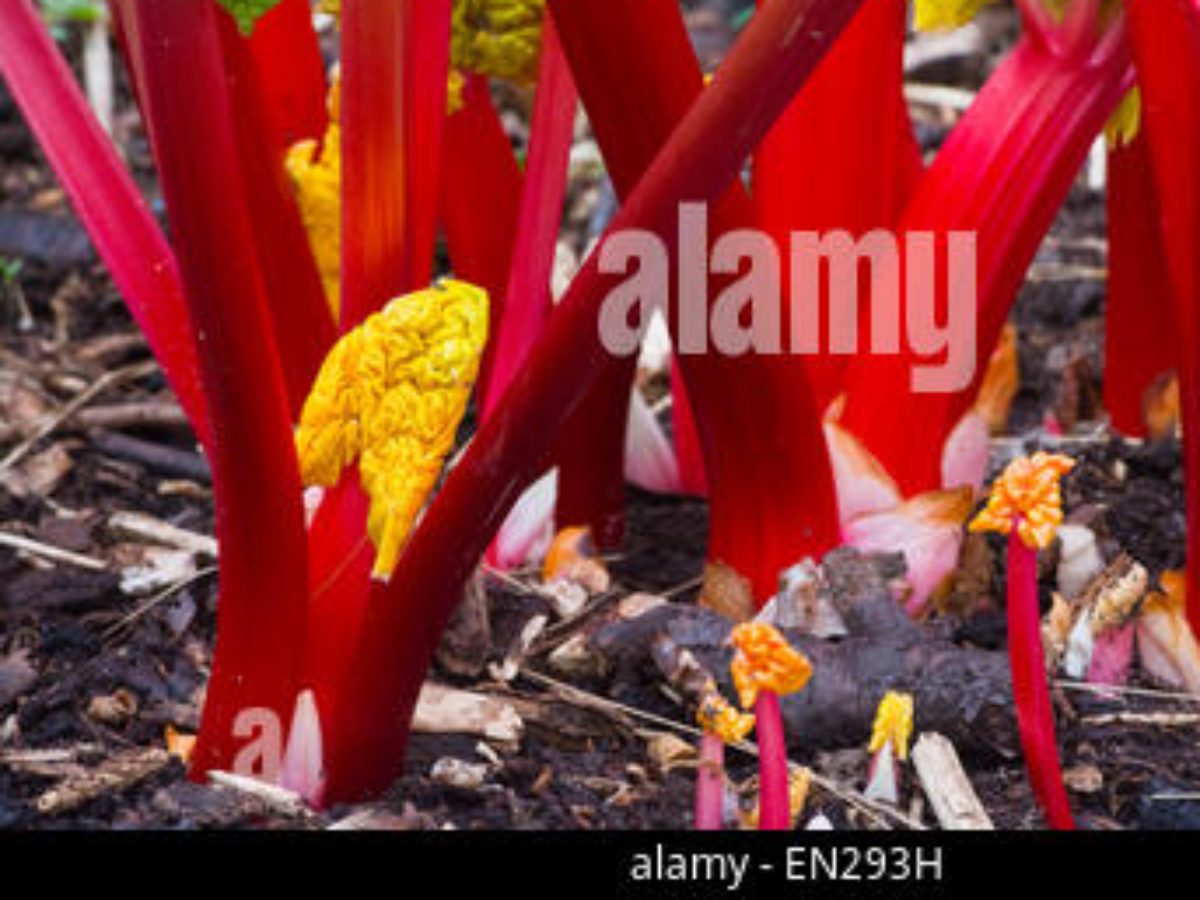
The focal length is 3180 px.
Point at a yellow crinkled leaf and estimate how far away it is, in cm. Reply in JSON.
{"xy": [397, 404], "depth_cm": 78.0}
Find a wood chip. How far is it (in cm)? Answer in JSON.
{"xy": [103, 779], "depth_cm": 78.5}
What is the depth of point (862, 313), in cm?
88.9
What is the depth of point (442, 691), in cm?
83.8
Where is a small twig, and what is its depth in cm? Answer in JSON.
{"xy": [697, 733], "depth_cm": 82.8}
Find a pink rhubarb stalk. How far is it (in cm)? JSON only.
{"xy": [998, 211], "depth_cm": 87.0}
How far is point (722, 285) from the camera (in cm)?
82.4
